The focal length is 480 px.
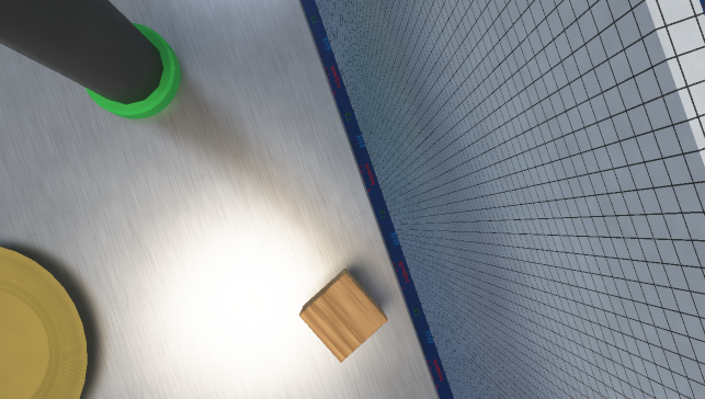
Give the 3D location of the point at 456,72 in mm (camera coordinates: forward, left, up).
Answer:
(430, -91, 110)

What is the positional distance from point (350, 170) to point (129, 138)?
0.22 meters

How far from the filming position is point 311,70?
19.45 inches

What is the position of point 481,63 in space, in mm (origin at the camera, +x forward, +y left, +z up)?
(369, -97, 102)

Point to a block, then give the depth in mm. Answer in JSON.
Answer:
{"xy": [342, 315], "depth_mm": 425}

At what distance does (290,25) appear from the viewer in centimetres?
49.6

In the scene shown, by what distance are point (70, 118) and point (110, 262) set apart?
5.86 inches

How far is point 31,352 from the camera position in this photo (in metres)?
0.47

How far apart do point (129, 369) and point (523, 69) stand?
444 millimetres

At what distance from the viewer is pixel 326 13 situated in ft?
3.92

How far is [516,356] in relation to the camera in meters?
0.54

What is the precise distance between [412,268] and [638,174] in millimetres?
996

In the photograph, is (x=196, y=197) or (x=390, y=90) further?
(x=390, y=90)

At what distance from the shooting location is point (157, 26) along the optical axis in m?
0.49

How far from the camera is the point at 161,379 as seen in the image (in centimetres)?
47.2

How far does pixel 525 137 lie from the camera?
337 millimetres
